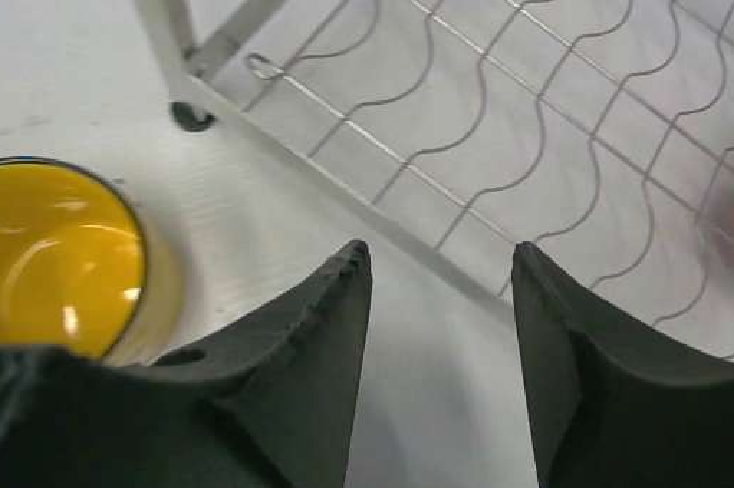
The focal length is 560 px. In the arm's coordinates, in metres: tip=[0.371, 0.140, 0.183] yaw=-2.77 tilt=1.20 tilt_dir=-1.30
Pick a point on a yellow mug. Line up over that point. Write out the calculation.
Yellow mug: pixel (82, 276)
Going straight down, the gripper lands at: (369, 310)
Gap right in the picture ≈ -0.141 m
Gap up in the picture ≈ 0.012 m
Picture right, in the arm's axes = (cos(yaw), sin(yaw)) = (cos(-2.77), sin(-2.77)) = (-0.932, -0.363)
Picture up, in the arm's axes = (-sin(yaw), cos(yaw)) = (0.363, -0.932)
Move = gap right · picture right + gap up · picture up = -0.141 · (-0.932, -0.363) + 0.012 · (0.363, -0.932) = (0.136, 0.040) m
New position = tip + move = (0.371, 0.140) + (0.136, 0.040) = (0.507, 0.180) m
Distance to move = √(0.136² + 0.040²) = 0.142 m
Lined up before moving (within 0.02 m)? 0.142 ≥ 0.02, so no
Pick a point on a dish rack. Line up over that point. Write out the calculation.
Dish rack: pixel (517, 48)
Going straight down, the gripper lands at: (369, 310)
Gap right in the picture ≈ 0.091 m
Gap up in the picture ≈ 0.175 m
Picture right, in the arm's axes = (cos(yaw), sin(yaw)) = (cos(-2.77), sin(-2.77)) = (-0.932, -0.363)
Picture up, in the arm's axes = (-sin(yaw), cos(yaw)) = (0.363, -0.932)
Move = gap right · picture right + gap up · picture up = 0.091 · (-0.932, -0.363) + 0.175 · (0.363, -0.932) = (-0.021, -0.196) m
New position = tip + move = (0.371, 0.140) + (-0.021, -0.196) = (0.350, -0.056) m
Distance to move = √((-0.021)² + (-0.196)²) = 0.197 m
Lined up before moving (within 0.02 m)? 0.197 ≥ 0.02, so no
